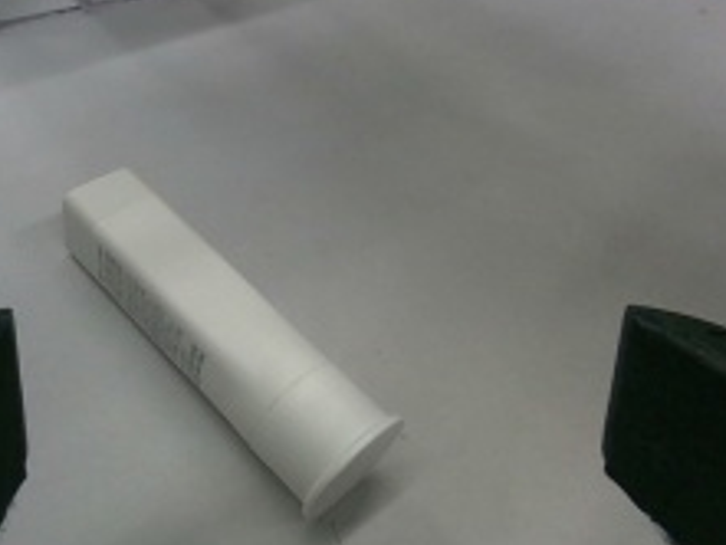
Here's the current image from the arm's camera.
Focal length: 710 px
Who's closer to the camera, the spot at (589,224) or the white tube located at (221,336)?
the white tube located at (221,336)
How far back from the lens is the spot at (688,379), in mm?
87 millimetres
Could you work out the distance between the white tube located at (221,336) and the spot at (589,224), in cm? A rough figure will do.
14 centimetres
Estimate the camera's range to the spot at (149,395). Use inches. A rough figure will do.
6 inches
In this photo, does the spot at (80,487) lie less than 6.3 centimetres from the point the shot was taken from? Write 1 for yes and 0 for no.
0
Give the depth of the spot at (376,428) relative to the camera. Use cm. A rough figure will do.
13 centimetres
